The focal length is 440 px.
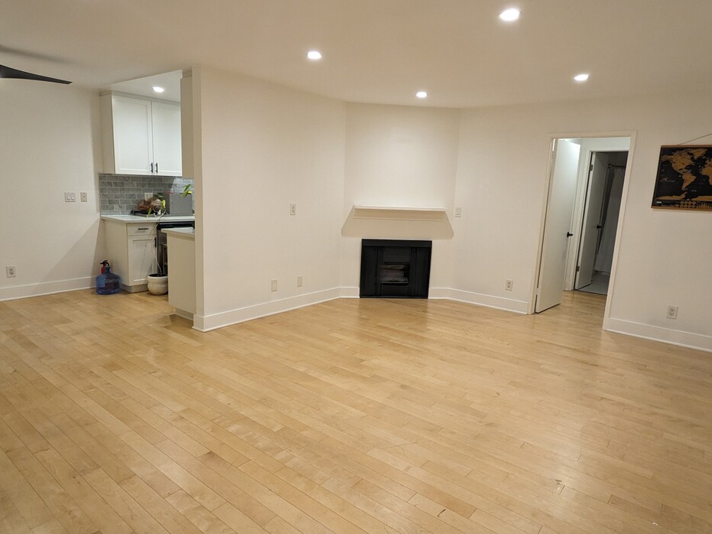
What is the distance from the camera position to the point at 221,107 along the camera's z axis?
13.0 ft

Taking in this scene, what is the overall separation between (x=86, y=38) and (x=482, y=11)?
2808mm

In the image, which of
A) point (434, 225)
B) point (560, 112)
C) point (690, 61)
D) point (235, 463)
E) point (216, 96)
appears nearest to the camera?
point (235, 463)

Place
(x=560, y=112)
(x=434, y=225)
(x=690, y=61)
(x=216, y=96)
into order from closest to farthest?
(x=690, y=61), (x=216, y=96), (x=560, y=112), (x=434, y=225)

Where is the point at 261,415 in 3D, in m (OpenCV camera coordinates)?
(-0.59, 0.92, 2.72)

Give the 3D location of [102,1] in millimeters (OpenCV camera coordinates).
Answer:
(-1449, -1513, 2460)

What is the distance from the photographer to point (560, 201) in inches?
211

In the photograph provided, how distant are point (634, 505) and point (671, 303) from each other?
3029 millimetres

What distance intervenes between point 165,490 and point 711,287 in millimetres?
4806

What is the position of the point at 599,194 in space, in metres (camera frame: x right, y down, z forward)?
(3.79, -1.13, 6.96)

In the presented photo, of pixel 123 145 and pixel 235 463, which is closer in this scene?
pixel 235 463

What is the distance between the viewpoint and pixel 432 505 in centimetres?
201

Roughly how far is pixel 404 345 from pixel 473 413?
126 cm

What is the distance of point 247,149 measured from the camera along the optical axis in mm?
4266

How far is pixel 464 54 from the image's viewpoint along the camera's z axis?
3.22 m

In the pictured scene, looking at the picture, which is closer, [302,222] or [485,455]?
[485,455]

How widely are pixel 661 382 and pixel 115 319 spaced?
16.2ft

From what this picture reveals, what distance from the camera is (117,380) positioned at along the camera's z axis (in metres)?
3.06

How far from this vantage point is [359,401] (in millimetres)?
2951

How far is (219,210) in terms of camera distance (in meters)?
4.09

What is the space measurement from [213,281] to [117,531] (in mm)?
2629

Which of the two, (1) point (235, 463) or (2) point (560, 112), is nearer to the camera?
(1) point (235, 463)

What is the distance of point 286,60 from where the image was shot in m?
3.56
